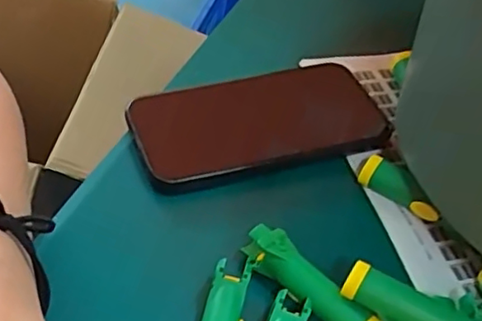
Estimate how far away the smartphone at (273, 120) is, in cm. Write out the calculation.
Edge pixels: (137, 151), (373, 100)
True size across the view ≈ 15.6 cm
Size in the image = √((373 - 137)² + (151 - 100)²) = 241 px
Focal length ≈ 600 px
Depth = focal length × true size / size in the image = 600 × 15.6 / 241 = 38.8 cm
